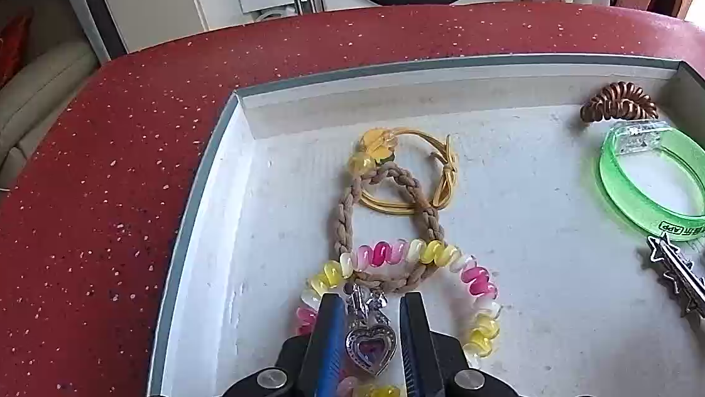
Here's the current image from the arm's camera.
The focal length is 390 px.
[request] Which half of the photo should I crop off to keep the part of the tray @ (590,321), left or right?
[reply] left
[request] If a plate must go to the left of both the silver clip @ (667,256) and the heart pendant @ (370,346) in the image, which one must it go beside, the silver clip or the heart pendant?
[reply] the heart pendant
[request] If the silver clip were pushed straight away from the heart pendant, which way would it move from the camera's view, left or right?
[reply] right
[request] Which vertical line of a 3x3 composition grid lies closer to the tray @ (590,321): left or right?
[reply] right
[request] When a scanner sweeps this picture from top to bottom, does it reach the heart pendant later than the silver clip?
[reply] yes
